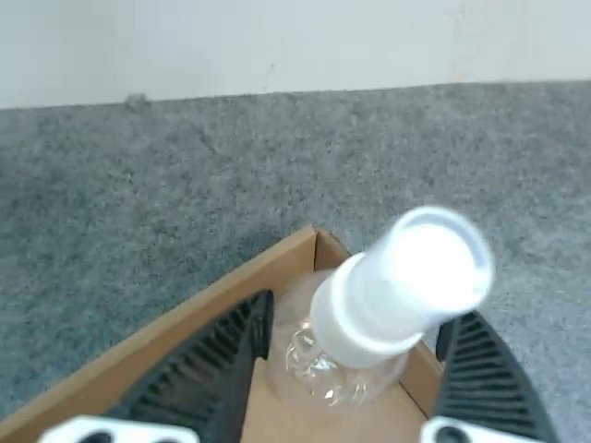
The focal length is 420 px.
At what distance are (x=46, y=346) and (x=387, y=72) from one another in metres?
0.247

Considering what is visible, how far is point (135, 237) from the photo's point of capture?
22.3cm

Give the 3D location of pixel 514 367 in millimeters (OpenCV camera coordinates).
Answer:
(46, 32, 92)

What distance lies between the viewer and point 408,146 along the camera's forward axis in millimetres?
261

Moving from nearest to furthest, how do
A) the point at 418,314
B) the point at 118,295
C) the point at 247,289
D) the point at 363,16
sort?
the point at 418,314 < the point at 247,289 < the point at 118,295 < the point at 363,16

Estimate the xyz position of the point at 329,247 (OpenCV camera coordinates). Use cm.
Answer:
(1.0, 1.2, 18.6)

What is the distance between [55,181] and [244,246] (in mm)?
114

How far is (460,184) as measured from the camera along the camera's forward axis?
0.251 meters

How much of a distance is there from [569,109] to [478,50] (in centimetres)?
7.9

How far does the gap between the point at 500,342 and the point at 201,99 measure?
0.757 ft

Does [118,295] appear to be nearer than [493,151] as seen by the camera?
Yes

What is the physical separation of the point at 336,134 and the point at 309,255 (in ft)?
0.318

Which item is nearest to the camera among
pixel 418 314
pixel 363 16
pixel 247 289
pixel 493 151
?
pixel 418 314

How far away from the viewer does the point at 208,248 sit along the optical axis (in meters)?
0.223

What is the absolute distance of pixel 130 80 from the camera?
25.2 centimetres

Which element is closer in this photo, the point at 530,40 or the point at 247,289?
the point at 247,289

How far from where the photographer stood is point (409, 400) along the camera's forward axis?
193 mm

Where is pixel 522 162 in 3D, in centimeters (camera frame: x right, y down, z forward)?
(13.5, -3.7, 26.1)

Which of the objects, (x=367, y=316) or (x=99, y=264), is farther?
(x=99, y=264)

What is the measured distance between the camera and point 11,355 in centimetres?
19.3

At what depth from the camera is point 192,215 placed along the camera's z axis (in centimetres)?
23.1

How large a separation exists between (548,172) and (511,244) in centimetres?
6.1

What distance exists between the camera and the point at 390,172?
0.826 ft
